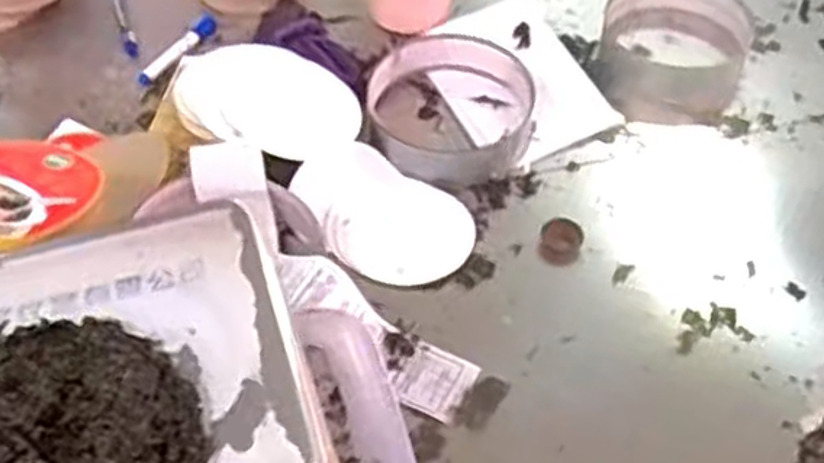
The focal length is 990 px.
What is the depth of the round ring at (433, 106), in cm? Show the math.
Edges: (365, 107), (535, 107)
Real span ≈ 19.0 cm
Span in pixels = 535 - 365 = 170 px
Distance from the camera = focal length · real span / span in pixels = 990 · 19.0 / 170 = 110.6 cm
